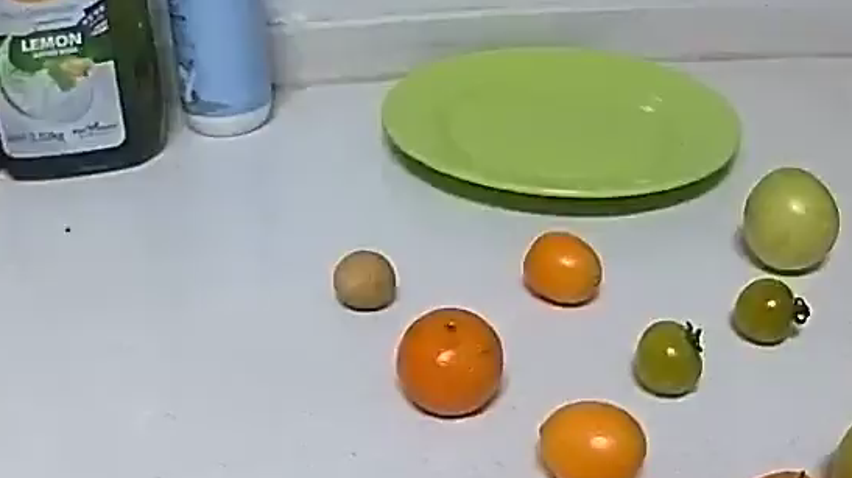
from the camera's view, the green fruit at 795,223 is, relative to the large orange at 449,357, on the right.
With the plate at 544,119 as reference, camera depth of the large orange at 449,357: closer.
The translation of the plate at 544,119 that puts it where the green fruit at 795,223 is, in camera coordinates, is 0.082 metres right, 0.074 metres down and 0.178 metres back.
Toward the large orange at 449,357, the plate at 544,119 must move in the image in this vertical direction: down.
